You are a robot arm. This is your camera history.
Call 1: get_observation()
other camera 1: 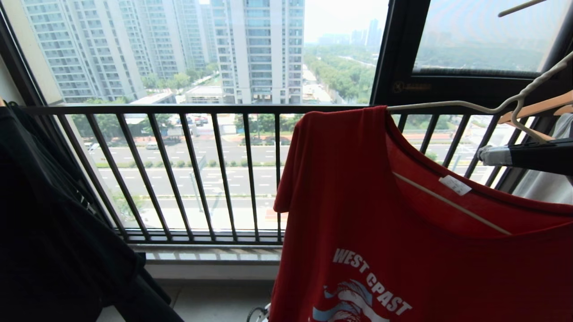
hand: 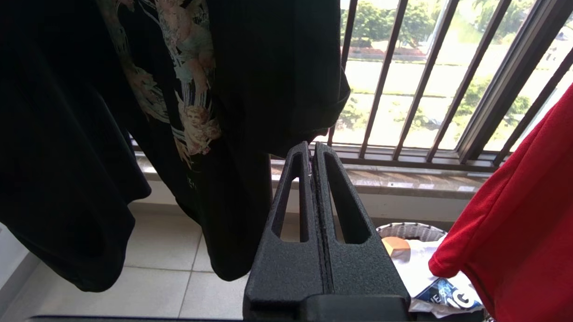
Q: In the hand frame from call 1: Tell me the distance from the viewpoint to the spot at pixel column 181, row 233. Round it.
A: 1.3 meters
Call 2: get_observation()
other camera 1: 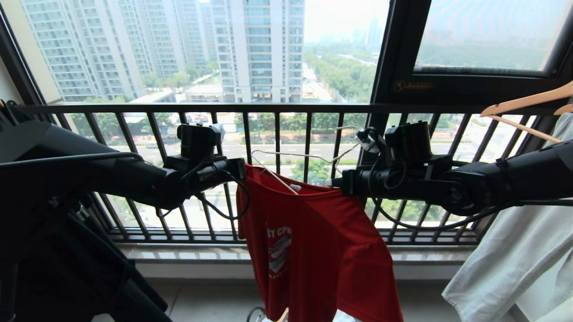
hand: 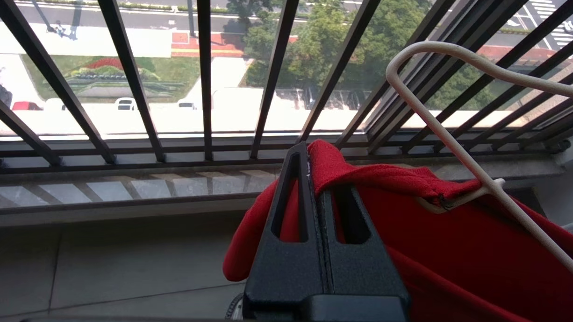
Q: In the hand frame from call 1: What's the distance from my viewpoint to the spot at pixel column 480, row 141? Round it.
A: 1.1 meters
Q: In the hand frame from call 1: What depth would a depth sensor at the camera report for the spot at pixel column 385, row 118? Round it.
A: 1.1 meters
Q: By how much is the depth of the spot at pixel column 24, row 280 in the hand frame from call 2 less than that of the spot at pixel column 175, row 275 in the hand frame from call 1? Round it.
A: 0.2 meters
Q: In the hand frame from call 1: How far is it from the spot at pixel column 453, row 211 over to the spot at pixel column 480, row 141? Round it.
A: 0.3 meters
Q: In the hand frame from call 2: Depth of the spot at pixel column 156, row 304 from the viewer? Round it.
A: 1.0 meters
